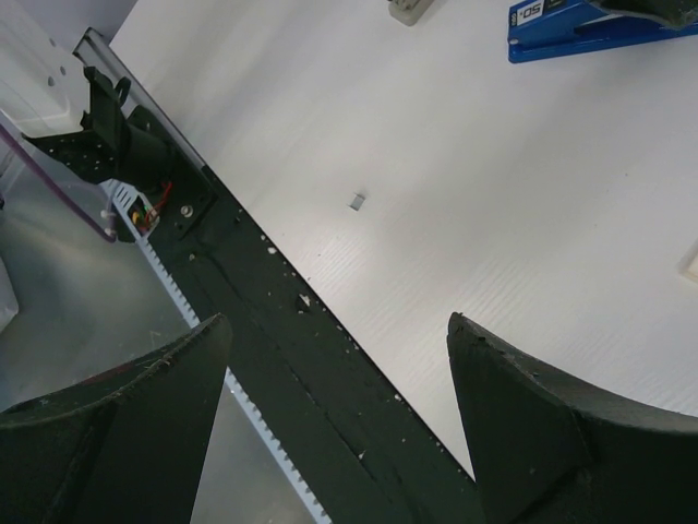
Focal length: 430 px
Should you shift left or right to be lined up with the blue stapler?

right

How much does the wrist need to advance for the fingertips to be even with the blue stapler, in m?

0.250

